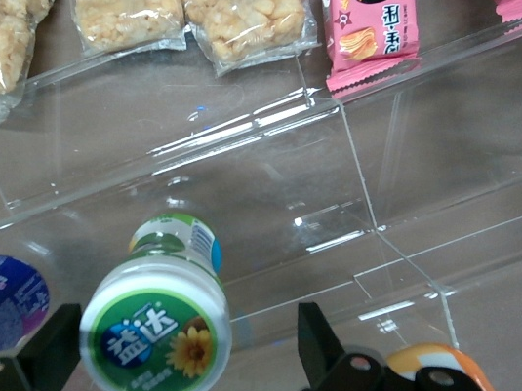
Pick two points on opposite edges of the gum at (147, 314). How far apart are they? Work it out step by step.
True size ~ 5.3 cm
Edges: (80, 324), (227, 303)
Size in the image = sqrt((227 - 80)**2 + (324 - 303)**2) = 148 px
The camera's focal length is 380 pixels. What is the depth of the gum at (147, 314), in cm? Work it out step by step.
Distance from the camera = focal length * true size / size in the image = 380 * 5.3 / 148 = 13.6 cm
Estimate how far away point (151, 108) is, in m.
0.28
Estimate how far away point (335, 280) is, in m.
0.31
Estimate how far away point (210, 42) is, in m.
0.23
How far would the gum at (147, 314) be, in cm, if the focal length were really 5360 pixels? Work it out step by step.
Distance from the camera = focal length * true size / size in the image = 5360 * 5.3 / 148 = 191.9 cm
